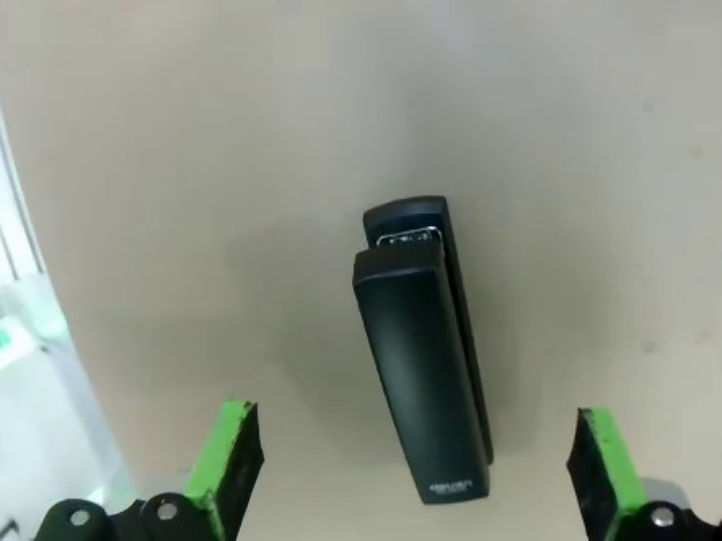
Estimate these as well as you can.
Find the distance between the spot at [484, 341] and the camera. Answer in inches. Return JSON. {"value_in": 9.1}
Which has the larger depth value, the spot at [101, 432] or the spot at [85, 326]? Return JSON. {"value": "spot at [101, 432]"}
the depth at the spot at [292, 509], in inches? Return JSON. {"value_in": 11.2}
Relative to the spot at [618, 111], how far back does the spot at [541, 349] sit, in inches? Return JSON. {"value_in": 1.3}
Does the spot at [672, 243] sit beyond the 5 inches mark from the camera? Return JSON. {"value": true}
